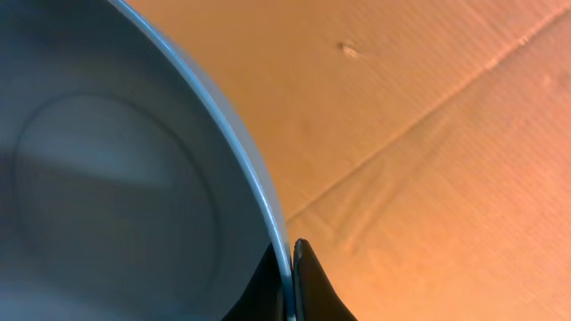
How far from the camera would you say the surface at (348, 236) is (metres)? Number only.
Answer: 0.440
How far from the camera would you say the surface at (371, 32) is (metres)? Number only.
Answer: 0.297
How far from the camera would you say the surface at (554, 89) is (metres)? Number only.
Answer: 0.268
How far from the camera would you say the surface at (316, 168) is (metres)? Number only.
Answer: 0.402
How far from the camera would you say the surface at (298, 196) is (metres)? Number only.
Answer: 0.437
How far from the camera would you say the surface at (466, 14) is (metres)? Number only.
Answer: 0.265
